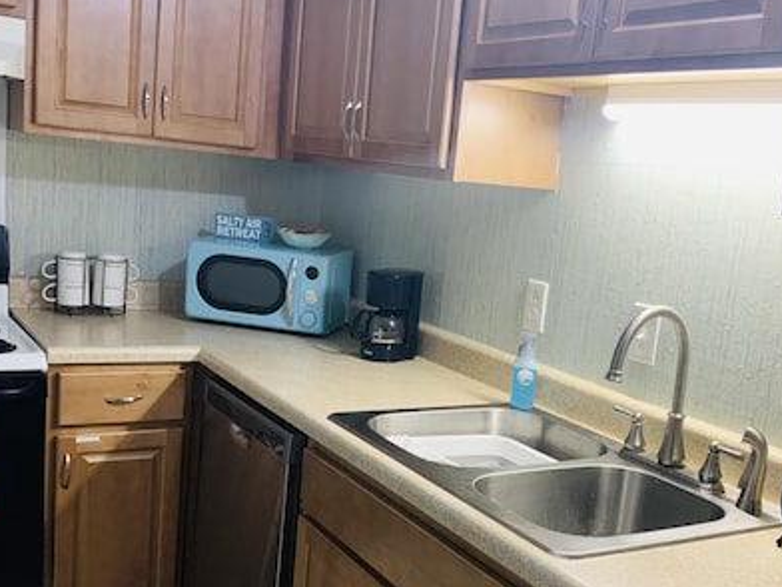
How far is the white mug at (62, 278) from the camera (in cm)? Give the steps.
Endpoints: (65, 252), (65, 310)
Actual size ≈ 17.0 cm
Apparent size = 310 - 252 = 58 px
Focal length ≈ 1000 px
Depth = focal length × actual size / apparent size = 1000 × 17.0 / 58 = 293.1 cm
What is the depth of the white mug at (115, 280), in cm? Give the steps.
Endpoints: (112, 254), (112, 313)
Actual size ≈ 17.3 cm
Apparent size = 313 - 254 = 59 px
Depth = focal length × actual size / apparent size = 1000 × 17.3 / 59 = 293.2 cm
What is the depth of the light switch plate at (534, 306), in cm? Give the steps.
Endpoints: (538, 279), (532, 335)
Actual size ≈ 13.4 cm
Apparent size = √((538 - 532)² + (335 - 279)²) = 56 px
Depth = focal length × actual size / apparent size = 1000 × 13.4 / 56 = 239.3 cm
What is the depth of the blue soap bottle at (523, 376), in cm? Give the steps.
Endpoints: (529, 333), (520, 410)
Actual size ≈ 17.6 cm
Apparent size = √((529 - 520)² + (410 - 333)²) = 78 px
Depth = focal length × actual size / apparent size = 1000 × 17.6 / 78 = 225.6 cm
